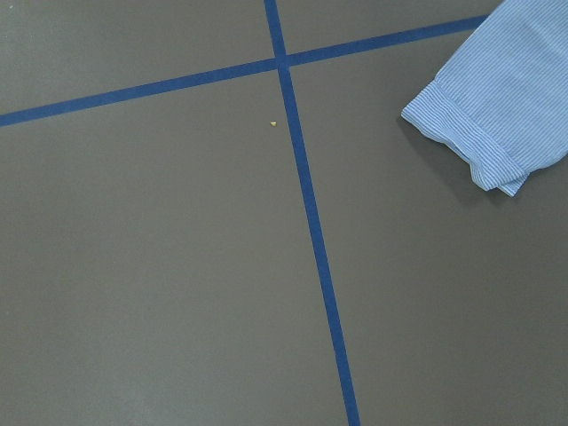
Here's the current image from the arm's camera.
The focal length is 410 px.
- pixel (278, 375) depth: 0.363 metres
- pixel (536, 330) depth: 0.360 metres
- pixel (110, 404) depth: 0.366 metres
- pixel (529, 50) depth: 0.347 metres
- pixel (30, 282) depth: 0.362 metres
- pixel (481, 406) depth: 0.361 metres
